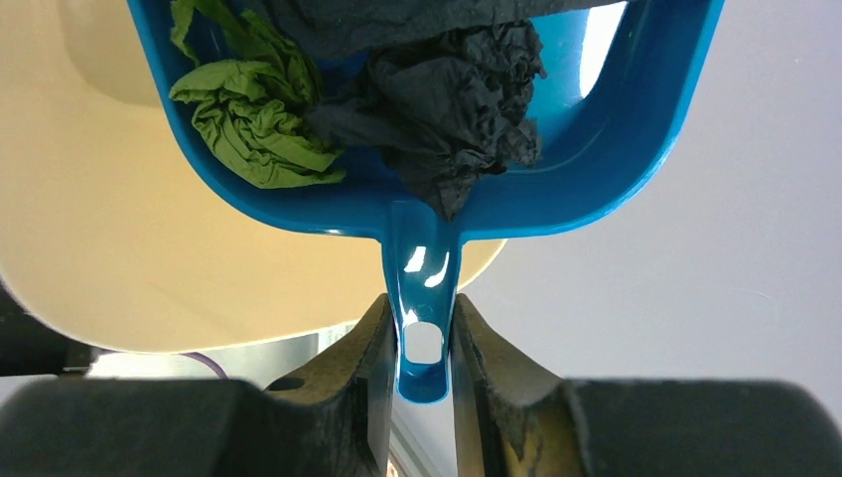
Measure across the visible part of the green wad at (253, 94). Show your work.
Actual size ≈ 3.4 cm
Opposite edges: (170, 94), (321, 94)
Size in the image = 321 - 170 = 151 px
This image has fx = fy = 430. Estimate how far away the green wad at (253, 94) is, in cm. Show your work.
Distance = focal length · actual size / size in the image = 430 · 3.4 / 151 = 9.7 cm
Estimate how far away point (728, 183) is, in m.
0.210
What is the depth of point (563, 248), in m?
0.296
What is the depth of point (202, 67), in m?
0.096
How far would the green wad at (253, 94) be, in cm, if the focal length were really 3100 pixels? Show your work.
Distance = focal length · actual size / size in the image = 3100 · 3.4 / 151 = 69.8 cm
